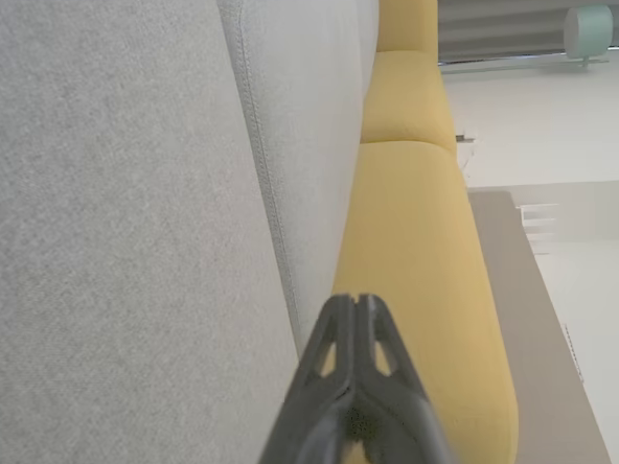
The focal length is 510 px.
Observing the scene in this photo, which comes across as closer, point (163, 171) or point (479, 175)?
point (163, 171)

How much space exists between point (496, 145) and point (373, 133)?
83.4 centimetres

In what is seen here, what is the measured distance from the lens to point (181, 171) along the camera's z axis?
0.278 metres

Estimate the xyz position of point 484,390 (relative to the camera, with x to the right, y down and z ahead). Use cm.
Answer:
(28.2, 25.5, 78.9)

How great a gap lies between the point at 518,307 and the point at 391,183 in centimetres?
49.8

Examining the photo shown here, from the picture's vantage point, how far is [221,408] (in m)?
0.304

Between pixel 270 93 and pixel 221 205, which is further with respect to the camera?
pixel 270 93

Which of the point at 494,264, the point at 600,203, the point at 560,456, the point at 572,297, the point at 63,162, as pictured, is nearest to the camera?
the point at 63,162

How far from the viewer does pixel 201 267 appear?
0.293 metres

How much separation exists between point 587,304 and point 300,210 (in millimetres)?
1430

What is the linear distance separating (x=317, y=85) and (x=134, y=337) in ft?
2.013

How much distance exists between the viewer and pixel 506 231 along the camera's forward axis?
171.8cm

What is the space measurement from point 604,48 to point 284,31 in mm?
2971

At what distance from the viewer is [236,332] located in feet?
1.105

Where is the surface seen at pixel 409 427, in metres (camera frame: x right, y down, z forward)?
(0.014, 0.028, 0.070)

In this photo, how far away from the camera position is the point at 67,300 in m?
0.187

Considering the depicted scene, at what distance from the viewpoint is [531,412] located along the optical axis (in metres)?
1.080

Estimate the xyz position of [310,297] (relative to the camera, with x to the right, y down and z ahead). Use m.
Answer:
(0.002, 0.097, 0.757)

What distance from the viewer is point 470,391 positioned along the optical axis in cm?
78.4

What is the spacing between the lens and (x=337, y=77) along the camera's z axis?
0.970m

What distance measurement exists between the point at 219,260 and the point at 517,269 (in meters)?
1.404

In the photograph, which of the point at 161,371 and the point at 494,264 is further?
the point at 494,264

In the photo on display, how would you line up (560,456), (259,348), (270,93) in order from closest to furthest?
(259,348), (270,93), (560,456)
